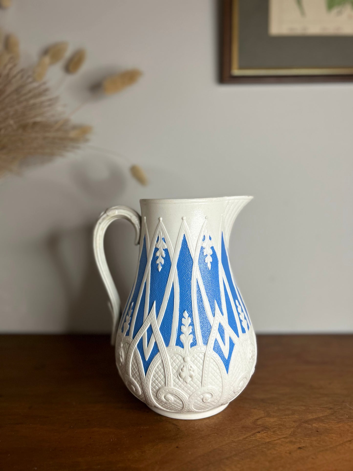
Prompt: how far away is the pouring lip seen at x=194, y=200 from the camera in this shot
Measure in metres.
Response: 0.453 metres

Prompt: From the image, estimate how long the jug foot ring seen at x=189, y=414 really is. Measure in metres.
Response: 0.072 metres

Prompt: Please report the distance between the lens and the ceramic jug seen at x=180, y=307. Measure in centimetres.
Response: 45.2 centimetres

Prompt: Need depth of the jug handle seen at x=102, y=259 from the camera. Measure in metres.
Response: 0.518 metres

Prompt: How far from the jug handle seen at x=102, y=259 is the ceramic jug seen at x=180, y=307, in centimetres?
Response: 11.1 centimetres

